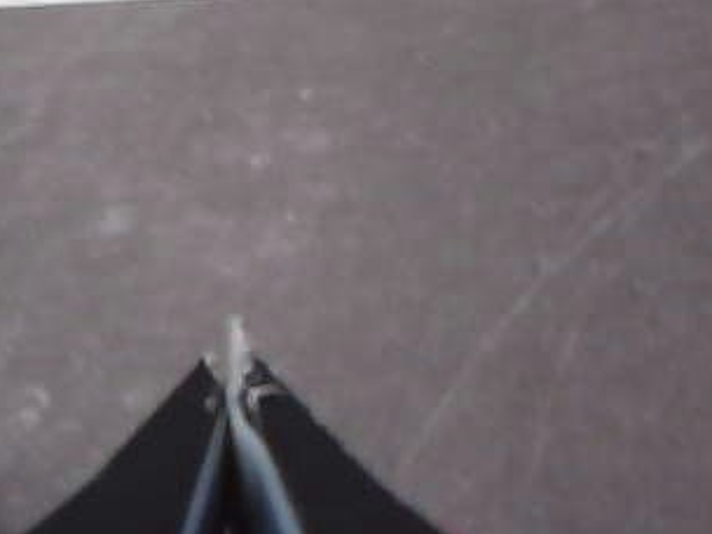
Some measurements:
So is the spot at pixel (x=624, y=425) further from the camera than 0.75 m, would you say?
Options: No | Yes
No
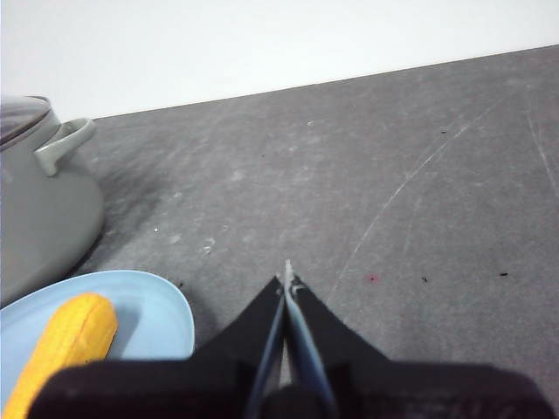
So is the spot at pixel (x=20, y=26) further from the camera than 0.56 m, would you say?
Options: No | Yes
Yes
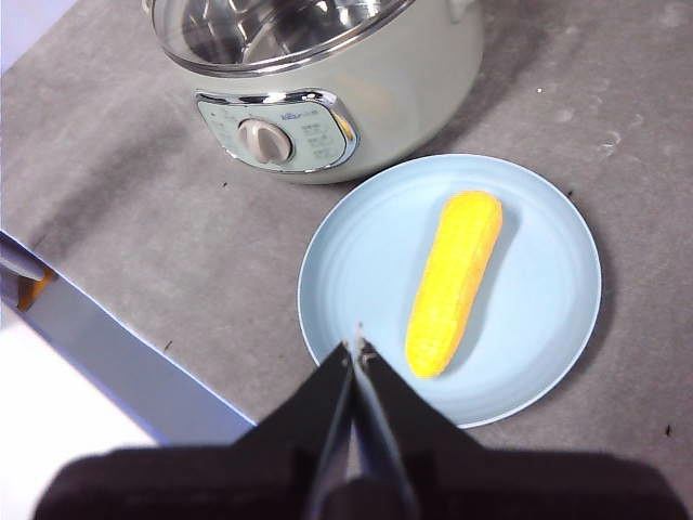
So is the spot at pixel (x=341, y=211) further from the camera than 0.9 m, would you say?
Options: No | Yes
No
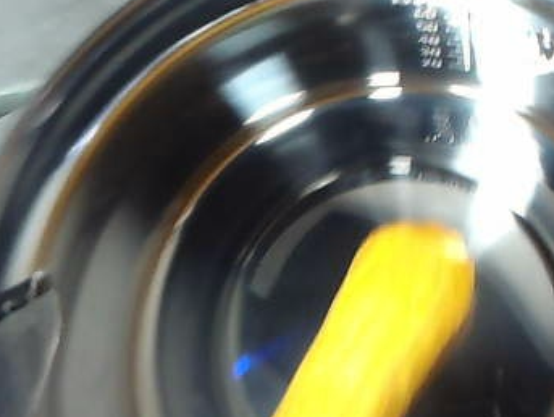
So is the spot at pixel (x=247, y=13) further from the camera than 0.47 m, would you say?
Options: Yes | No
No
